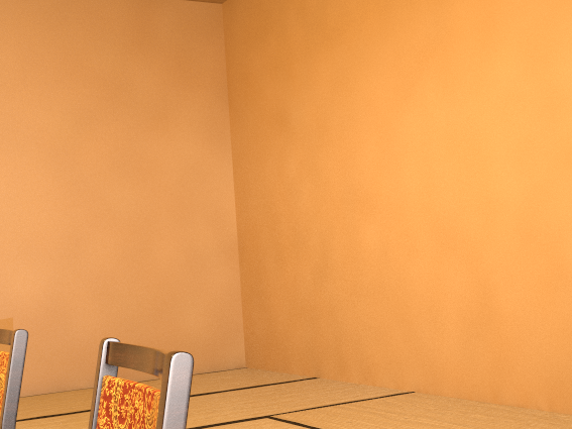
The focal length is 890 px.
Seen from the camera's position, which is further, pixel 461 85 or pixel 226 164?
pixel 226 164

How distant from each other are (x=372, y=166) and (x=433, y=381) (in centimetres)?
115

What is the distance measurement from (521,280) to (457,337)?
1.70ft

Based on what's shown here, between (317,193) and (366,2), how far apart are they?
44.4 inches

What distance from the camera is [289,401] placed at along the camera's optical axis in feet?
14.4

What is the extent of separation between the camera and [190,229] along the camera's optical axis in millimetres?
5974

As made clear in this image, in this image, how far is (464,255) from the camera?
3986 mm

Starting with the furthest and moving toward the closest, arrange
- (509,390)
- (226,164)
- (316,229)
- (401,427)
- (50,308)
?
(226,164) → (50,308) → (316,229) → (509,390) → (401,427)

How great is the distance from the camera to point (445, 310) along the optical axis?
4121mm

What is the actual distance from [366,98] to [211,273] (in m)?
1.92

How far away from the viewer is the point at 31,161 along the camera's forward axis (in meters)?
5.53

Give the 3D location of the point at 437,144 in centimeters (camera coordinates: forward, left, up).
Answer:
(414, -70, 32)

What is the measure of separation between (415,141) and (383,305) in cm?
87

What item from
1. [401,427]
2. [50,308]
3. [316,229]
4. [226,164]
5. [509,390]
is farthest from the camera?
[226,164]

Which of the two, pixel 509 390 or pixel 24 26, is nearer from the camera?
pixel 509 390

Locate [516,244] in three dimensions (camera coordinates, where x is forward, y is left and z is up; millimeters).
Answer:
(3687, -959, -126)

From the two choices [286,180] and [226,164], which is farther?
[226,164]

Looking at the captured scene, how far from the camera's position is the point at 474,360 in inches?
155

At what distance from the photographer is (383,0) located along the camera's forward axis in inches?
177

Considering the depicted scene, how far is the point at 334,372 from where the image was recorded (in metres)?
5.03

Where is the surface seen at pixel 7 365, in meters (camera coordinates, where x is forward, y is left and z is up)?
(2.34, 0.72, -0.39)

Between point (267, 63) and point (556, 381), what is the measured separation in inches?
115

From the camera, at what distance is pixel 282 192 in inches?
217
